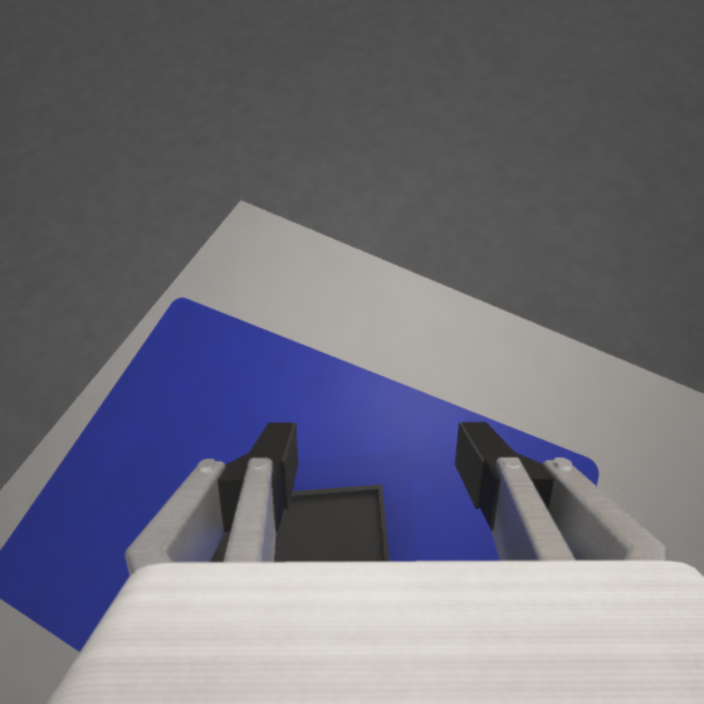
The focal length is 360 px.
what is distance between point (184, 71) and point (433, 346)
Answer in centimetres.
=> 216.5 cm.
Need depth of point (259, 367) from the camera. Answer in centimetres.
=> 45.0 cm.
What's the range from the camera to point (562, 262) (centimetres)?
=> 128.9 cm.
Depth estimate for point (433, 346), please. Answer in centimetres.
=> 44.9 cm.
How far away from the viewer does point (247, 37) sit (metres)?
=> 1.896 m.
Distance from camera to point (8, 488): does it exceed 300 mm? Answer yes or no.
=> Yes.
